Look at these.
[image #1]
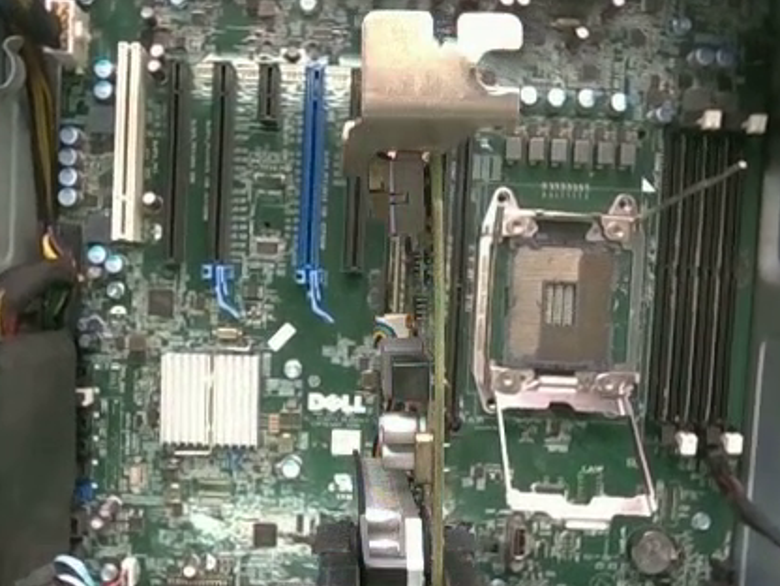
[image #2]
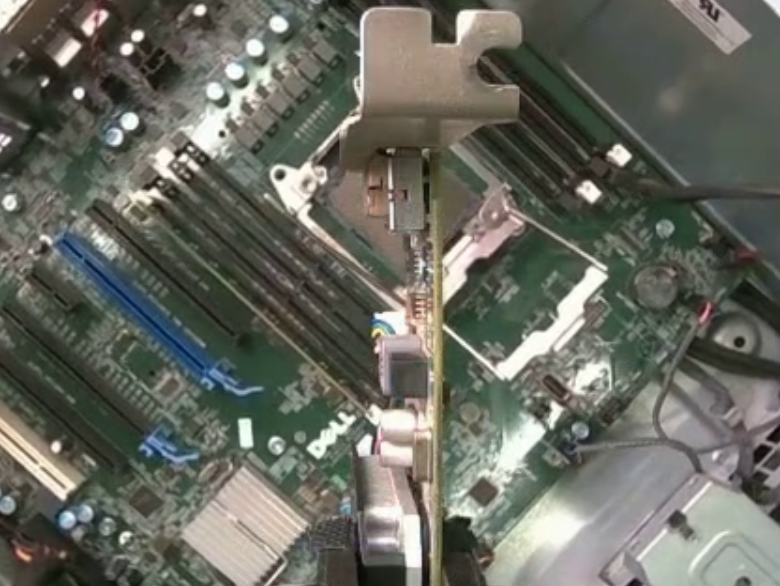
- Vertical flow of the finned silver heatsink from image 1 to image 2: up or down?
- down
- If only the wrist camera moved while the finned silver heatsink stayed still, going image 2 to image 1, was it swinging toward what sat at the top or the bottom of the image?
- the bottom
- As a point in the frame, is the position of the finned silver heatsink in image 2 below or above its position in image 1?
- below
